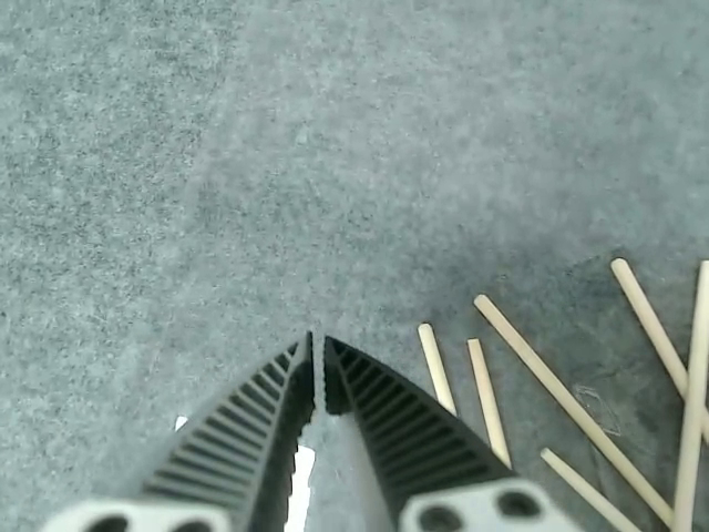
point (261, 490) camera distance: 7.8cm
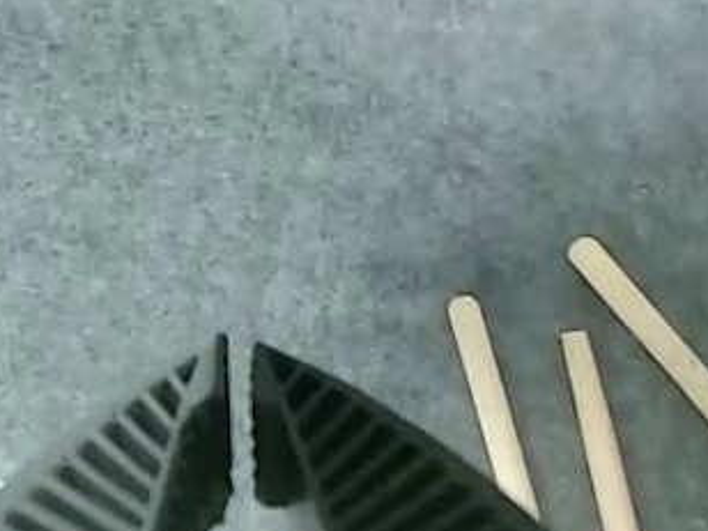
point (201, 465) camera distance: 11.4cm
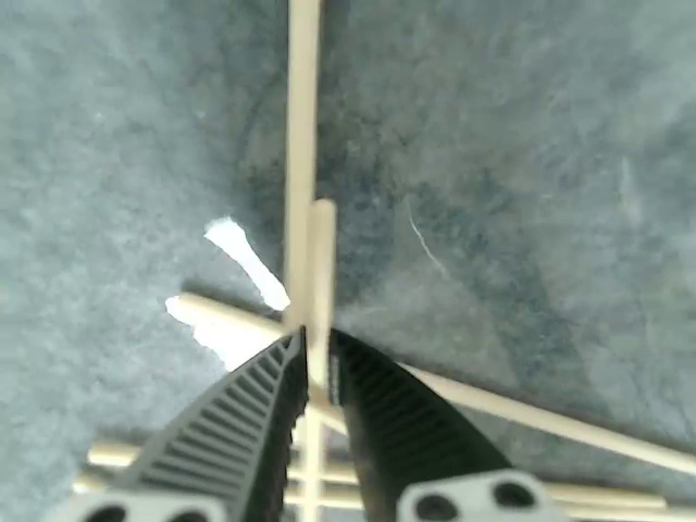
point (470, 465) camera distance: 8.2cm
